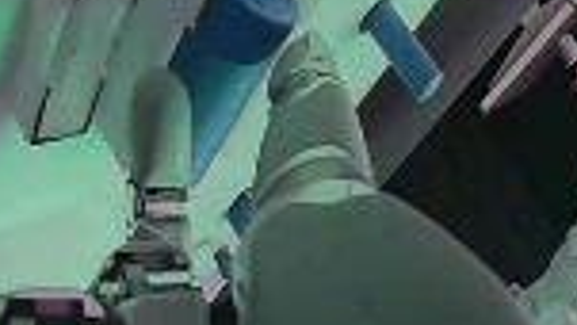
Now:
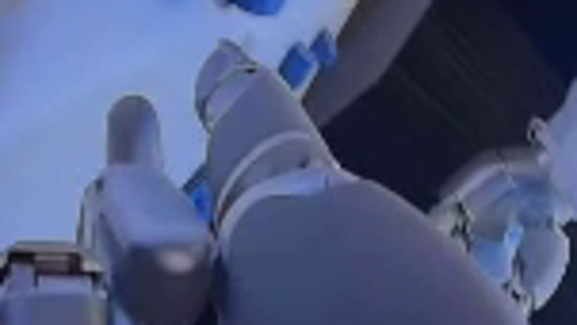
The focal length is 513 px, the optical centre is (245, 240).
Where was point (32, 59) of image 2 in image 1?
out of view
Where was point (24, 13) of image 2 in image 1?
out of view
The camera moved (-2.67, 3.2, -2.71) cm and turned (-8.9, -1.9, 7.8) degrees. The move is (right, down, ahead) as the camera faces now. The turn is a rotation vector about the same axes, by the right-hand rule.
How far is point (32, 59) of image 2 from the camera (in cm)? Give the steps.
In image 1: out of view, so can't triangulate
Depth by eye ~ 14.5 cm
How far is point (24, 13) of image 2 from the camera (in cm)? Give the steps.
In image 1: out of view, so can't triangulate
Depth by eye ~ 13.0 cm
